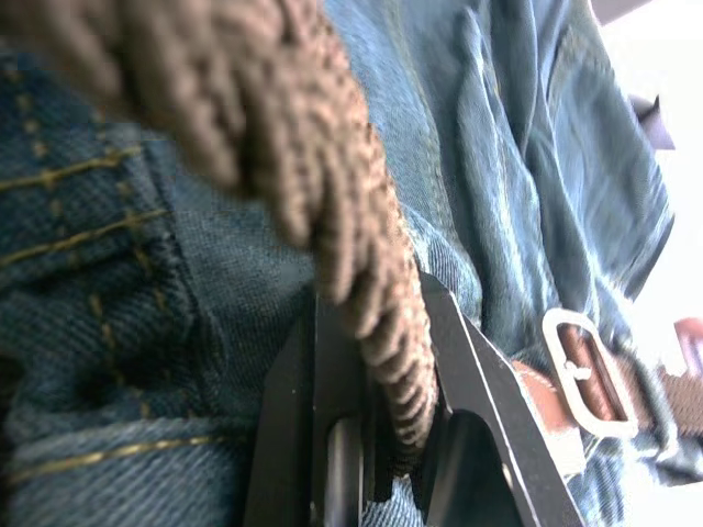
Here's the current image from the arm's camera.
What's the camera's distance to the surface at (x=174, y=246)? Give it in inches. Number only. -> 2.8
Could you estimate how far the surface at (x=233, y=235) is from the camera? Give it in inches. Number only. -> 3.3
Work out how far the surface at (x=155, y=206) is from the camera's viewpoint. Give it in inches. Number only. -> 2.8
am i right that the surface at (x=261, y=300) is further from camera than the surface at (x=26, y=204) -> Yep.
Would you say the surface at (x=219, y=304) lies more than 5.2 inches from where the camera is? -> Nope.
